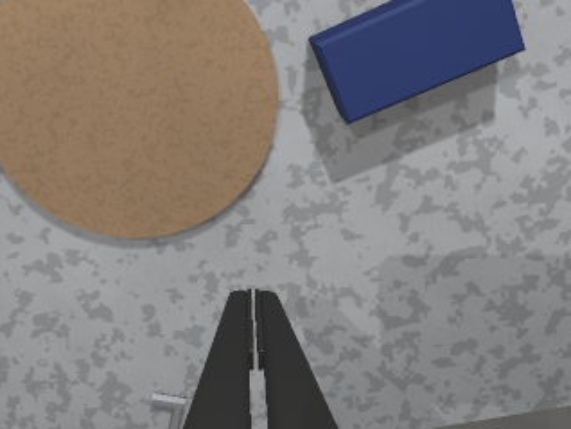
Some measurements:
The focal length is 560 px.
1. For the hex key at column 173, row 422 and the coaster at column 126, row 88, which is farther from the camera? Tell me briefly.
It would be the hex key.
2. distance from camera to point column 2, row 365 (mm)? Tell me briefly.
It's roughly 217 mm from the lens.
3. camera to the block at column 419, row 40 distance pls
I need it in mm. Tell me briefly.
Around 161 mm.
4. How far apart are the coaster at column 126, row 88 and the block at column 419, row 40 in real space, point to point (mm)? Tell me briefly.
About 90 mm.
